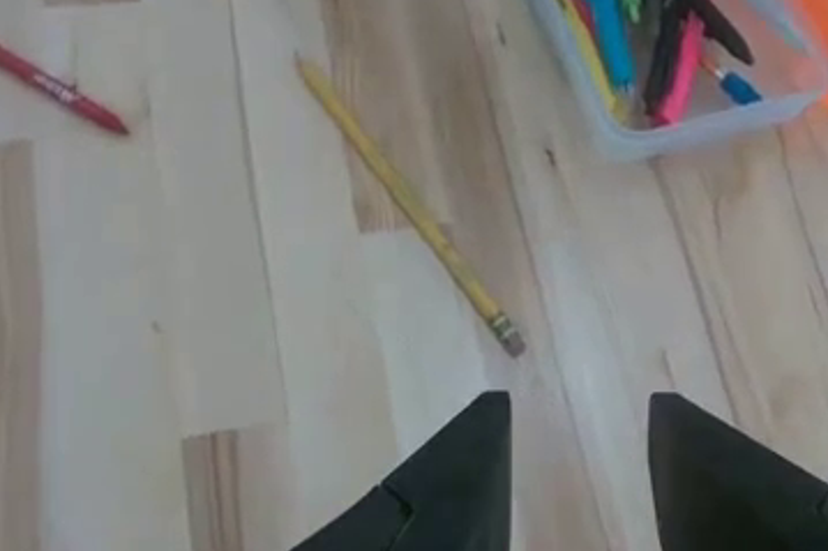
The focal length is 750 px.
Which horizontal direction does the yellow pencil seen at (x=314, y=79) take toward the red crayon seen at (x=28, y=72) in this image, right or left?
Left.
In this image, would the yellow pencil seen at (x=314, y=79) be right or left of the pink pen seen at (x=674, y=104)?
Left.
For the gripper to avoid the red crayon seen at (x=28, y=72), is the correct image-space direction down or up?
Down.
Should the gripper go up or down in the frame to retreat from the pink pen seen at (x=674, y=104)?
Down.
